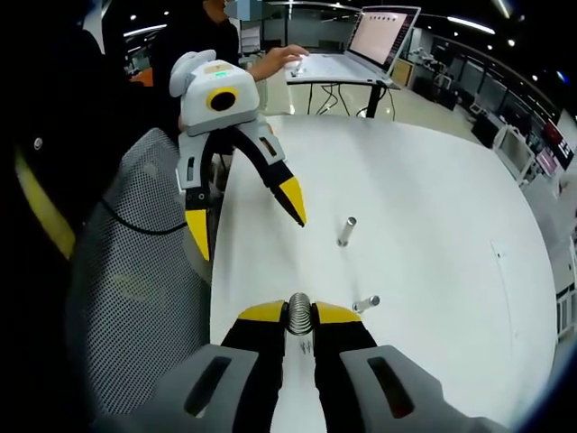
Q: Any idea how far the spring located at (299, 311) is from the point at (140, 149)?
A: I get 26.3 cm.
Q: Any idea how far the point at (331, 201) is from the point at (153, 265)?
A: I get 28.2 cm.
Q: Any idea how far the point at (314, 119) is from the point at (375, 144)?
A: I get 18.2 cm.
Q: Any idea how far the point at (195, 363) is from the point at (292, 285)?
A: I get 20.0 cm.
